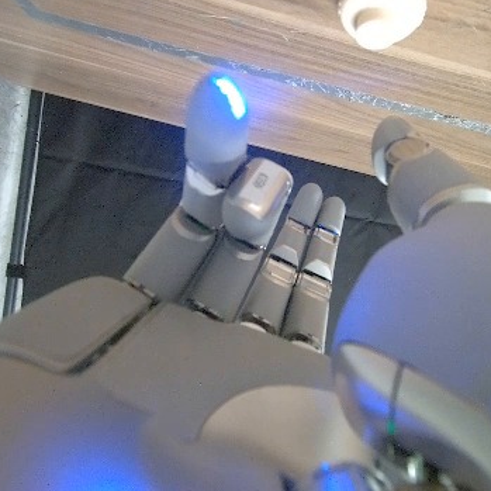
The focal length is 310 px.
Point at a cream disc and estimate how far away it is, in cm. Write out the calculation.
Location: (381, 10)
Opposite edges: (339, 17), (422, 17)
Size in pixels = 422 - 339 = 83 px
Physical size ≈ 4.8 cm
Distance from the camera = focal length · physical size / size in pixels = 310 · 4.8 / 83 = 17.9 cm
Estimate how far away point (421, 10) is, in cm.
18.1
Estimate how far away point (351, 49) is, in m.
0.247
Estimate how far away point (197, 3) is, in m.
0.235
